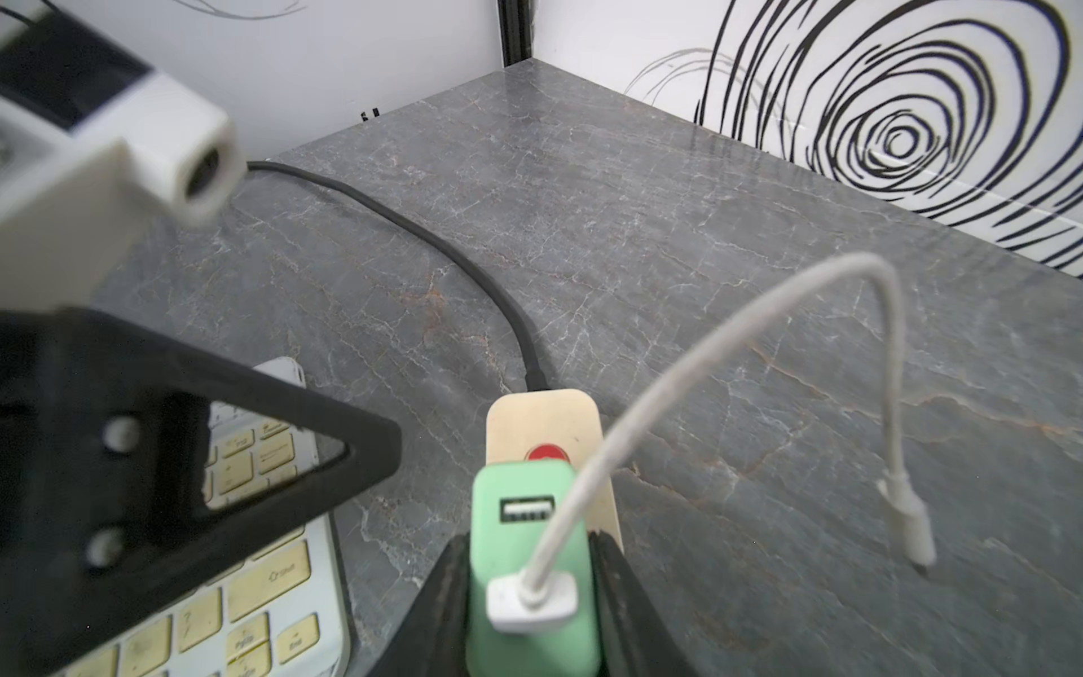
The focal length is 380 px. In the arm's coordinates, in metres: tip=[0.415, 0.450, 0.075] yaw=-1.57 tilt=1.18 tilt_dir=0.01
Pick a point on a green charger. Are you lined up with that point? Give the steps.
Green charger: pixel (520, 489)
Spot straight below the gripper: (532, 553)
Gap right in the picture ≈ -0.002 m
Gap up in the picture ≈ 0.008 m
Picture right, in the arm's axes = (cos(yaw), sin(yaw)) = (cos(-1.57), sin(-1.57)) = (0.001, -1.000)
Picture up, in the arm's axes = (-sin(yaw), cos(yaw)) = (1.000, 0.001)
Move = gap right × picture right + gap up × picture up = -0.002 × (0.001, -1.000) + 0.008 × (1.000, 0.001) = (0.008, 0.002) m
Goal = tip + move = (0.415, 0.450) + (0.008, 0.002) = (0.423, 0.452) m
Length of the move = √(0.008² + 0.002²) = 0.008 m
Lined up (within 0.02 m)? 0.008 < 0.02, so yes
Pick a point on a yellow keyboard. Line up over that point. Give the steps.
Yellow keyboard: pixel (261, 621)
Spot straight below the gripper: (532, 553)
Gap right in the picture ≈ -0.100 m
Gap up in the picture ≈ -0.008 m
Picture right, in the arm's axes = (cos(yaw), sin(yaw)) = (cos(-1.57), sin(-1.57)) = (0.001, -1.000)
Picture up, in the arm's axes = (-sin(yaw), cos(yaw)) = (1.000, 0.001)
Move = gap right × picture right + gap up × picture up = -0.100 × (0.001, -1.000) + (-0.008) × (1.000, 0.001) = (-0.008, 0.100) m
Goal = tip + move = (0.415, 0.450) + (-0.008, 0.100) = (0.407, 0.550) m
Length of the move = √((-0.008)² + 0.100²) = 0.100 m
Lined up already (within 0.02 m)? 0.100 ≥ 0.02, so no
